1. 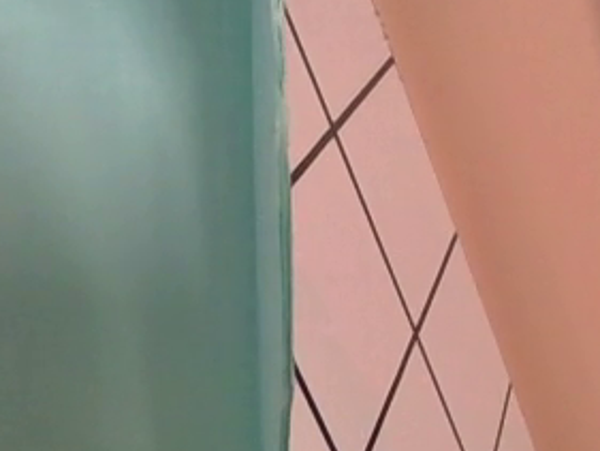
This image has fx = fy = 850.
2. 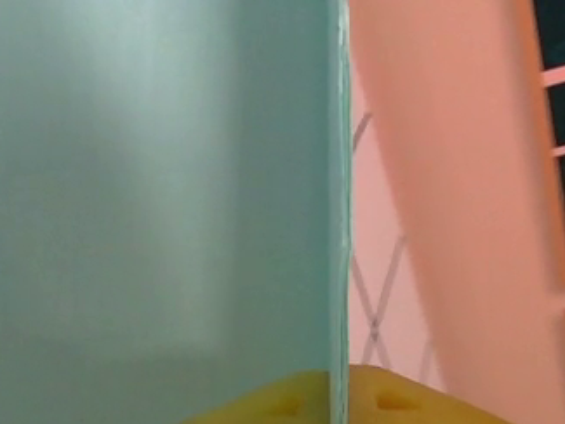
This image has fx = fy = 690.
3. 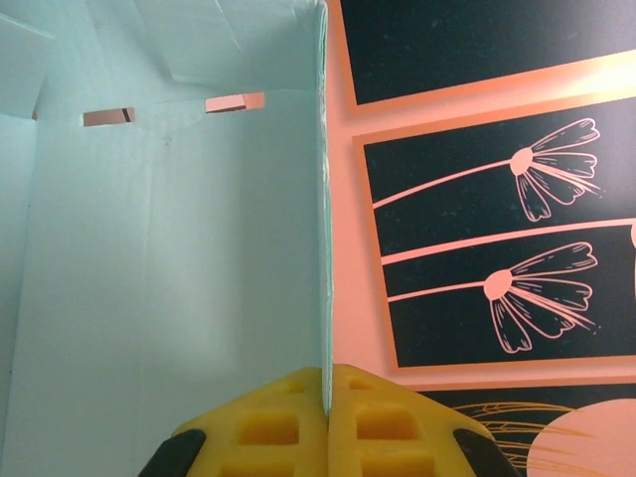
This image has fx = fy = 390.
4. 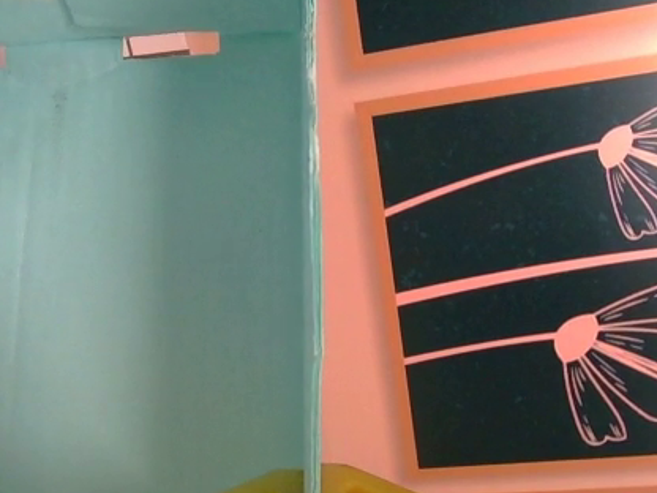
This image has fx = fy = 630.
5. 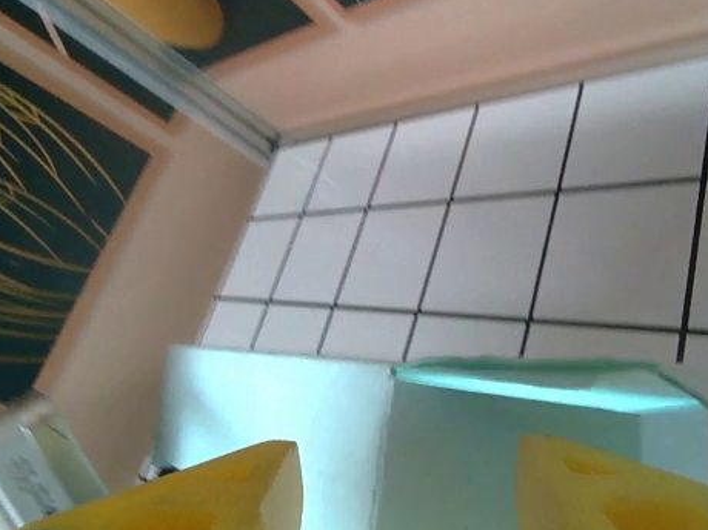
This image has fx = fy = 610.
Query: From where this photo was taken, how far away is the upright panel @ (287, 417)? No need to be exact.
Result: About 14cm.
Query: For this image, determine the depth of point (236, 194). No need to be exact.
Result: About 80cm.
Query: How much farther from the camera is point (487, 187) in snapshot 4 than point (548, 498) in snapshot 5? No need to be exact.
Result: 39cm.
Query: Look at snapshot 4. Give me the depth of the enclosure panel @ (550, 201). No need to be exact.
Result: About 46cm.
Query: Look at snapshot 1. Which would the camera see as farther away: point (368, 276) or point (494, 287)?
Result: Point (494, 287).
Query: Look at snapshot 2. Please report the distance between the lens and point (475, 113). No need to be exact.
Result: About 46cm.
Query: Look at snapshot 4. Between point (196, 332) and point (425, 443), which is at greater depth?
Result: Point (425, 443).
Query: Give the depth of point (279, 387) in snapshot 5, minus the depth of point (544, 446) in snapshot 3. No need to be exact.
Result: -41cm.
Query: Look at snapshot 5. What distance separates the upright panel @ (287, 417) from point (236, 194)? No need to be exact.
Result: About 69cm.
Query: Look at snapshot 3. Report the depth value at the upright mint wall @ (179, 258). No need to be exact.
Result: About 13cm.
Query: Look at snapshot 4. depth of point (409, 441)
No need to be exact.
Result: About 54cm.
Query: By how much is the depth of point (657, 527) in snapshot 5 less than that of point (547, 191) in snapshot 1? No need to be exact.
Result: 40cm.
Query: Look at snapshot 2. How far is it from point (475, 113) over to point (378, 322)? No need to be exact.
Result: About 16cm.
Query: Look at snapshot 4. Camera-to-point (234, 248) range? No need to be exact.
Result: About 13cm.
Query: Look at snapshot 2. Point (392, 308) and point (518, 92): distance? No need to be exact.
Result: About 17cm.
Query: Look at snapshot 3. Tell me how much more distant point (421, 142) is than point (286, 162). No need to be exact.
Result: About 29cm.
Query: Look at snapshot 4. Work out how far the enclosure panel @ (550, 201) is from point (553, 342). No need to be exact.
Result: About 11cm.
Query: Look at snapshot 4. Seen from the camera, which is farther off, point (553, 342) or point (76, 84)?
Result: Point (553, 342).
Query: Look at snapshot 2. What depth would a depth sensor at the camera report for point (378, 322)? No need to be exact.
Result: About 43cm.
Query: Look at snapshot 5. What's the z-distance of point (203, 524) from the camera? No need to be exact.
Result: About 7cm.
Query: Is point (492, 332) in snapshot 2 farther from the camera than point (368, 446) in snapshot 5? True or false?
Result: True.
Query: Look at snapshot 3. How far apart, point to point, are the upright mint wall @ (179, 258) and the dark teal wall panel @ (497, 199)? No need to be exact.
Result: About 40cm.
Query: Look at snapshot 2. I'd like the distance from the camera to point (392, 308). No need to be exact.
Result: About 46cm.
